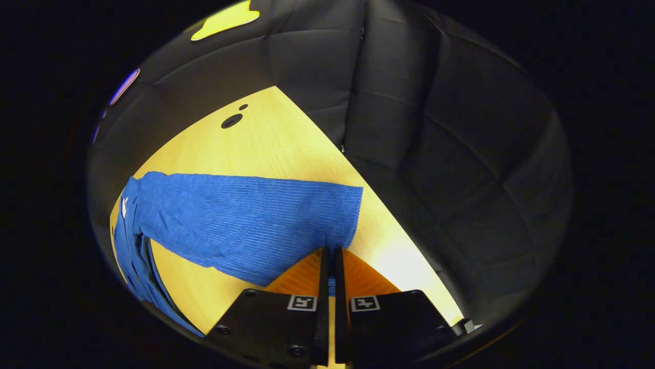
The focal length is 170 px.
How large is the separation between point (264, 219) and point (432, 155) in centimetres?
52.7

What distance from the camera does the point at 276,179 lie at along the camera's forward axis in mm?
198

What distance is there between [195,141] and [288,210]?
322 mm

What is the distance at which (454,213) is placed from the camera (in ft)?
1.51

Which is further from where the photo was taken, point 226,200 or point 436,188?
point 436,188

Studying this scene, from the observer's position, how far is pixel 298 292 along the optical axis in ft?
0.24

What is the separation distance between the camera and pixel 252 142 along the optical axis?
0.24 metres

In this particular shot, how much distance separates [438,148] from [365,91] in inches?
13.59

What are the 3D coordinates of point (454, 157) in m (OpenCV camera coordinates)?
(0.379, -0.106, 0.374)

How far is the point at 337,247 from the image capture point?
0.14 metres

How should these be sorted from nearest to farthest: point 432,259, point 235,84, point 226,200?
1. point 226,200
2. point 235,84
3. point 432,259

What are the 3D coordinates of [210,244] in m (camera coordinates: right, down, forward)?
(-0.142, 0.076, 0.147)

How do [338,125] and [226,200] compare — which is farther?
[338,125]

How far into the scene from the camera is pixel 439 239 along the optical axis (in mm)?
572

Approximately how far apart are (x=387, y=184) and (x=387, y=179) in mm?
34

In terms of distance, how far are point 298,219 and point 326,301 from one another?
0.371ft

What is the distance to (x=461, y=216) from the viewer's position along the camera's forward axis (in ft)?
1.42

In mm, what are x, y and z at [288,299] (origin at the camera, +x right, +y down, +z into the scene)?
(-19, 60, 60)

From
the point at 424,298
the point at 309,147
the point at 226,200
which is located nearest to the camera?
the point at 424,298

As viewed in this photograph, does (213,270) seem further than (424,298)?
Yes

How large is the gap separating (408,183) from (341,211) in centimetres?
56.6

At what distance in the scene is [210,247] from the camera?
0.477ft

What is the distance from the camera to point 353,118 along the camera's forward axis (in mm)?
626
